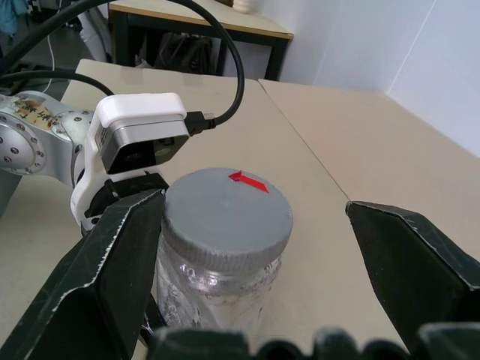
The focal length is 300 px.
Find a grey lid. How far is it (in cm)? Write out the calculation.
Position in the image: (227, 225)
Opposite edges: (164, 213), (291, 228)
Span in the image = √((291 − 164)² + (228 − 213)²) = 128 px
Real span ≈ 4.6 cm
Distance from the camera = focal length × real span / span in the image = 300 × 4.6 / 128 = 10.8 cm
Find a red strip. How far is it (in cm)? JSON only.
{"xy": [237, 176], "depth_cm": 12.3}
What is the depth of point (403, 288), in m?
0.07
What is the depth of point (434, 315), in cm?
6.4
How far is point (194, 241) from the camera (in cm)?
9.1
